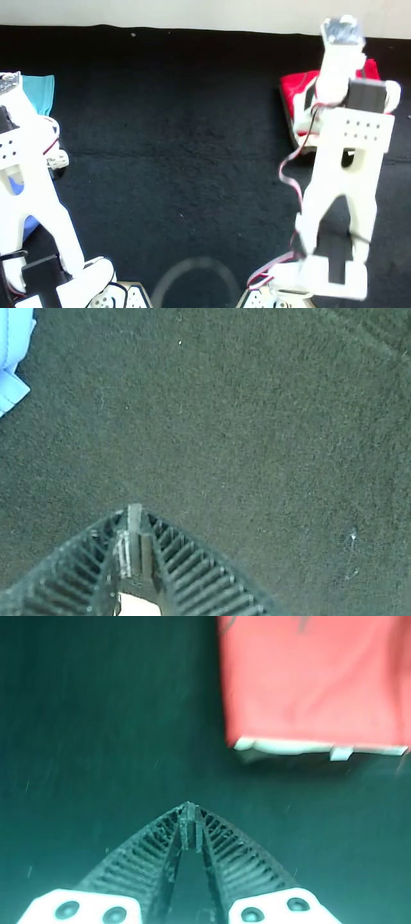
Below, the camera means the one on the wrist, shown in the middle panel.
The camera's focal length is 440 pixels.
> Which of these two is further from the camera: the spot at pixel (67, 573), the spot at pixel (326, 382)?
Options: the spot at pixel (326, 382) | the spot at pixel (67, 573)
the spot at pixel (326, 382)
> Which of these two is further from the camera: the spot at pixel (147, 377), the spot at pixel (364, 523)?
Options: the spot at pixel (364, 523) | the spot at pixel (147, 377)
the spot at pixel (364, 523)
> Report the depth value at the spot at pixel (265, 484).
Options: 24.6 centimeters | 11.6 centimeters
24.6 centimeters
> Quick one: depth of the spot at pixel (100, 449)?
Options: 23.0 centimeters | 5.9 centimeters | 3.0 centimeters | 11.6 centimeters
23.0 centimeters
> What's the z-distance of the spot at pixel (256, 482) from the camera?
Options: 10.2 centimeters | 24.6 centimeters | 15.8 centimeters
24.6 centimeters
